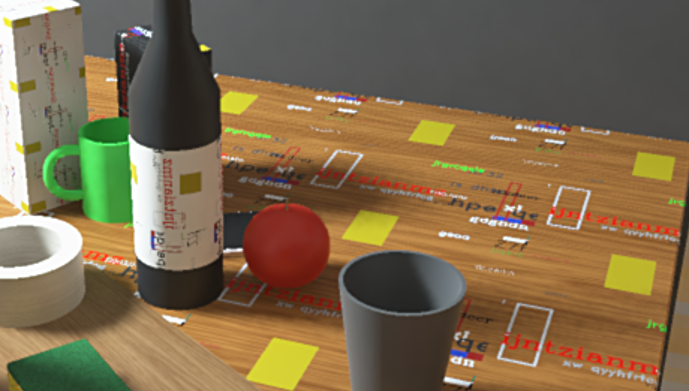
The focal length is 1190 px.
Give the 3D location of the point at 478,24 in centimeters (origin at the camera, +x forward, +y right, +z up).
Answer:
(138.1, 15.4, 19.7)

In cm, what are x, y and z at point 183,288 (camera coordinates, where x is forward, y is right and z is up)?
(100.5, -13.6, -7.9)

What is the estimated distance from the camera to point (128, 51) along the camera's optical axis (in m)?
1.154

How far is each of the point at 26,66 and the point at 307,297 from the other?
34.1cm

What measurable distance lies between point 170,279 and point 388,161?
1.217 ft

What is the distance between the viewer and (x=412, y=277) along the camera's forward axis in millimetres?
907

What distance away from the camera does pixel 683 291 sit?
266.7 centimetres

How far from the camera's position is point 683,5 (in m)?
1.302

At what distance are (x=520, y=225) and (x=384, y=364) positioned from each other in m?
0.365

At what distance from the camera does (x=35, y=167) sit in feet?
3.739

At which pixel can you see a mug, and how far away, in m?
(99, 170), 1.125 m

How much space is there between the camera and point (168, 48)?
927 mm

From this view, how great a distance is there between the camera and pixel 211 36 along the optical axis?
1.494m

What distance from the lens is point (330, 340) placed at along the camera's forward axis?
0.982 m
